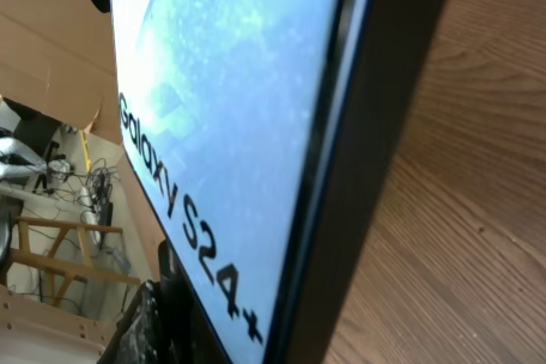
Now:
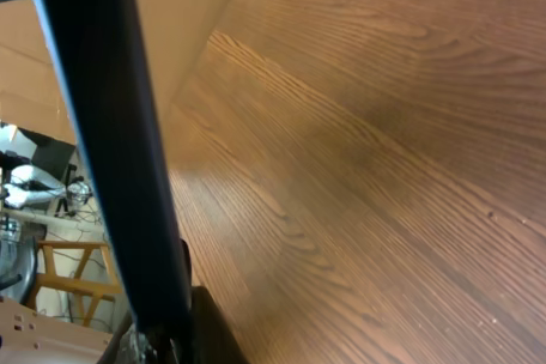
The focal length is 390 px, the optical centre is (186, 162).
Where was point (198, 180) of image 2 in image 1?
hidden
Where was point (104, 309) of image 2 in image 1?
[76, 289]
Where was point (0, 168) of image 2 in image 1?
out of view
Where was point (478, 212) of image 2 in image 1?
[468, 226]
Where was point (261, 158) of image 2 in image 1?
hidden
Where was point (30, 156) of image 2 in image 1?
[12, 129]
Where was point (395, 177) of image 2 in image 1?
[389, 185]
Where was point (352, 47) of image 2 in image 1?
hidden
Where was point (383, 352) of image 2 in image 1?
[360, 357]
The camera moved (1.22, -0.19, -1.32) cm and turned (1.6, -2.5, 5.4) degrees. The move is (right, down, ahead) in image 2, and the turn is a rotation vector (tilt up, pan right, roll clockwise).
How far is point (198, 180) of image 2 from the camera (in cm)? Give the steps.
Same point in image 1: hidden, so can't triangulate
Depth ≈ 74.2 cm
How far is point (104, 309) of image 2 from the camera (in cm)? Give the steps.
Same point in image 1: (76, 289)
Lens distortion: small
Without the rotation = (76, 289) rotated by (-1.6, 2.5, -5.4) degrees = (106, 309)
Disparity in x = 106 - 104 = 2 px, too small to triangulate
Depth ≈ 231.7 cm
